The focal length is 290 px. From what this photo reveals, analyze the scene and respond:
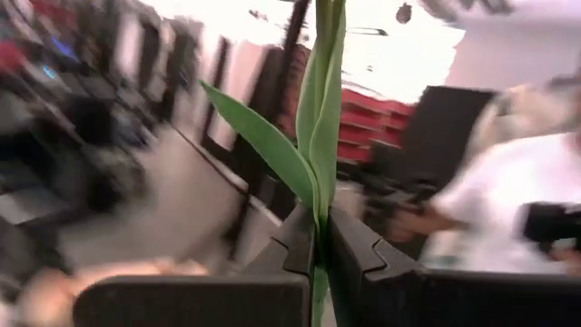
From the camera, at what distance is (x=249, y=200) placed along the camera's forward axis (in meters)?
0.67

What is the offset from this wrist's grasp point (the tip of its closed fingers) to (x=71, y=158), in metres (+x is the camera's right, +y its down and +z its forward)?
(-0.208, -0.026, 0.151)

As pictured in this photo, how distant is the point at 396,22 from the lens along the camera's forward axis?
3.82 meters

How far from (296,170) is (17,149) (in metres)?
0.27

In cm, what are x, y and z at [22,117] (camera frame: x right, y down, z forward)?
(-22.4, -4.0, 24.2)

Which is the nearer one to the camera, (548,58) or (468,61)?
(548,58)

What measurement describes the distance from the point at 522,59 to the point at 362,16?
2.02m

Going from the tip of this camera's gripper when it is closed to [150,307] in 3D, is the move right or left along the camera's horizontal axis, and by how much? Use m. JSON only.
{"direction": "left", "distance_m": 0.027}

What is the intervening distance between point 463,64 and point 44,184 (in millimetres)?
3964

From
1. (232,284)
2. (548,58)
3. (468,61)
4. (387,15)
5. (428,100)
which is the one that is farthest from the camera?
(387,15)

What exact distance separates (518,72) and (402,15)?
5.145 feet

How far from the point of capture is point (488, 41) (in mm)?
3167

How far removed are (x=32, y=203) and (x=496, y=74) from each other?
3875mm

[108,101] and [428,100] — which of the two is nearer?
[108,101]

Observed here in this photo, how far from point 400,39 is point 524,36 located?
4.319 ft

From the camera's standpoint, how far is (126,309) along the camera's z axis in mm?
35

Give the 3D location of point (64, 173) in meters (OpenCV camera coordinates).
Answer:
(-0.201, 0.007, 0.257)

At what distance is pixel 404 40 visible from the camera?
3785 mm

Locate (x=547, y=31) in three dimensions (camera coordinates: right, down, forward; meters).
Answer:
(2.476, -1.303, 2.822)

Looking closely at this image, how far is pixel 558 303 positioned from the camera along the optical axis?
0.04 metres

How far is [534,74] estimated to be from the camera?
2.89 meters

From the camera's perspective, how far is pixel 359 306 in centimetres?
6.3

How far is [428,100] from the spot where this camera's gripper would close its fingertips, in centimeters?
247.6

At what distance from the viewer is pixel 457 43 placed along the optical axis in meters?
3.39

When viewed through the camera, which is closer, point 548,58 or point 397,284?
point 397,284

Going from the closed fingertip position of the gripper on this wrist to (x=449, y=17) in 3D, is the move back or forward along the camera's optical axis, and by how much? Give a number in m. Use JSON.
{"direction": "forward", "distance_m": 3.324}

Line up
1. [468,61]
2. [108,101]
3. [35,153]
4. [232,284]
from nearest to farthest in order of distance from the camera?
[232,284], [35,153], [108,101], [468,61]
